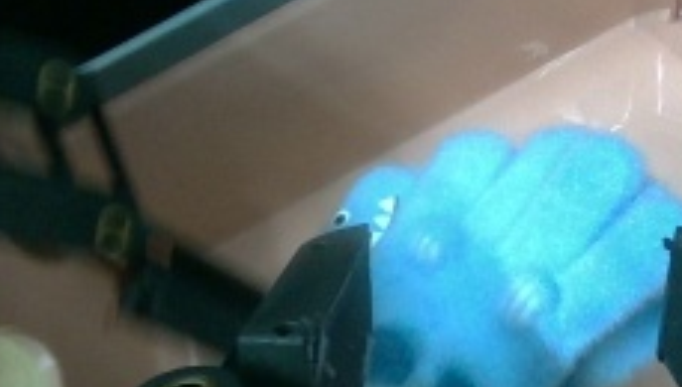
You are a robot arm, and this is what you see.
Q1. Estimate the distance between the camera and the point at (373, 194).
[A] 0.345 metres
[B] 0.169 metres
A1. B

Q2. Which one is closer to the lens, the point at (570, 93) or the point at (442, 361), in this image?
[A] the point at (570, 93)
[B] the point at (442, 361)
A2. B

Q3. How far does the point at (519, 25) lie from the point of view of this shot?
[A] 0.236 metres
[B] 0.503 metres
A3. A

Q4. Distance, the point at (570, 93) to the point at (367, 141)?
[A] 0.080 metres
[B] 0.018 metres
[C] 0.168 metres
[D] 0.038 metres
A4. A

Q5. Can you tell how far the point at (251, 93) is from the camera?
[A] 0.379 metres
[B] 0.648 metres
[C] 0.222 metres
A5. C

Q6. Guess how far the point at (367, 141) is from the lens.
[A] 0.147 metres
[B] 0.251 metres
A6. B

